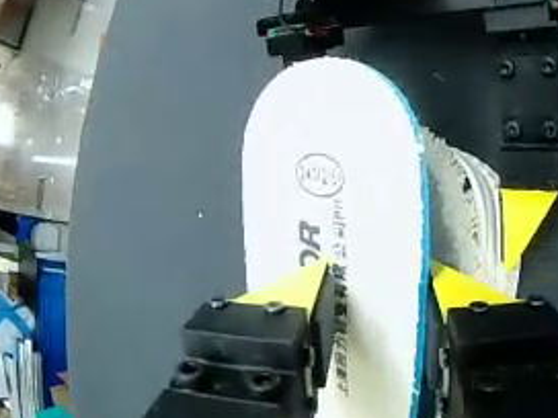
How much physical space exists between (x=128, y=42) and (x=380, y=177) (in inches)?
15.08

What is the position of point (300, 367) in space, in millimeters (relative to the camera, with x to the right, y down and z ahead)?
(3, 32, 83)

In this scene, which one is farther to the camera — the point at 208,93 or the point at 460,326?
the point at 208,93

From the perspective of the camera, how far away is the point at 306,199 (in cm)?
12.1

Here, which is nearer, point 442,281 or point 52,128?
point 442,281

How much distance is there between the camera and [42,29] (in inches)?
132.13

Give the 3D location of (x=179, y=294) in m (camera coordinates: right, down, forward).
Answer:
(-0.071, 0.061, 0.297)

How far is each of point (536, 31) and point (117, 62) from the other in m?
0.406

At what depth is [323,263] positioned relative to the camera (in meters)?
0.115

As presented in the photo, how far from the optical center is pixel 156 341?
0.315 metres

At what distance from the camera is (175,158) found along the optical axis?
31.3 cm

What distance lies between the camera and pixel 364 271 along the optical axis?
0.361 feet

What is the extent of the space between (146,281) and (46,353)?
78.59 inches

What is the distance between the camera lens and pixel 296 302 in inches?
3.82

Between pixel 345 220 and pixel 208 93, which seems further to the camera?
pixel 208 93

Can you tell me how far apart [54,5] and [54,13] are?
11.1 cm

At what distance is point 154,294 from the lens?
0.318 m
